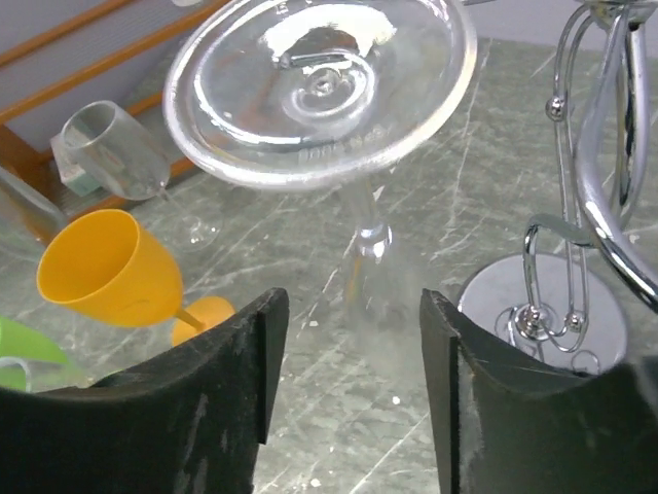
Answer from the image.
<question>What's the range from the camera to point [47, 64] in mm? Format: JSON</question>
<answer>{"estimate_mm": 598}</answer>
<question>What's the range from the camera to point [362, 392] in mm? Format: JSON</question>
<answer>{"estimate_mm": 398}</answer>
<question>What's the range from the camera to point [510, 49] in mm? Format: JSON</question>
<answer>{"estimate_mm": 559}</answer>
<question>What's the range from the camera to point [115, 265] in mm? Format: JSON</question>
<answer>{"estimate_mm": 405}</answer>
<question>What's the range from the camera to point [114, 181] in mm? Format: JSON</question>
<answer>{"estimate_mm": 444}</answer>
